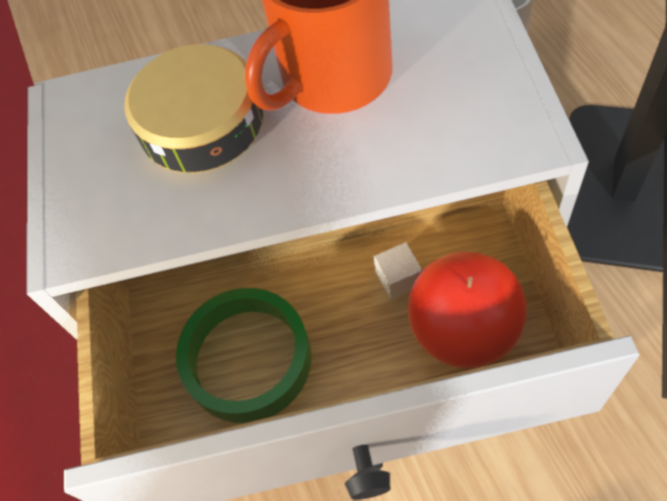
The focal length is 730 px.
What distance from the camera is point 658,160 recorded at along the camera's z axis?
0.855 m

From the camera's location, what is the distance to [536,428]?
73.1 cm

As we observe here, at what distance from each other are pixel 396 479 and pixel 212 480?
32.8cm

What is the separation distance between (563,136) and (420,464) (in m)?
0.397

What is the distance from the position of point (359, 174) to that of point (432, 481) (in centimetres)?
38.6

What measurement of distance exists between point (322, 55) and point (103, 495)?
0.935ft

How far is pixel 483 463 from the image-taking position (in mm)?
720

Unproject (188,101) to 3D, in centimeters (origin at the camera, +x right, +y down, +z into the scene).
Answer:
(-9.1, -9.3, 45.6)

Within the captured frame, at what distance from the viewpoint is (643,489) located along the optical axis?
0.693 metres

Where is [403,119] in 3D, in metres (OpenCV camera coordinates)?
(0.046, -0.085, 0.475)

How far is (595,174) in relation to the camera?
0.855m

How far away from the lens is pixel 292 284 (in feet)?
1.826

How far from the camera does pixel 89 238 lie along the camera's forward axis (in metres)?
0.457

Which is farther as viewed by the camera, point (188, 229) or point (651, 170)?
point (651, 170)

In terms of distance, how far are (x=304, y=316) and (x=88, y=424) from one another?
174mm

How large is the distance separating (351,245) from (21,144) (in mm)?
1924

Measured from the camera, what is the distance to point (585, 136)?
882 mm

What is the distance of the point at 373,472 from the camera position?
419 mm

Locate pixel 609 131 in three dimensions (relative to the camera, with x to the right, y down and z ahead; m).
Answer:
(0.334, -0.143, 0.882)
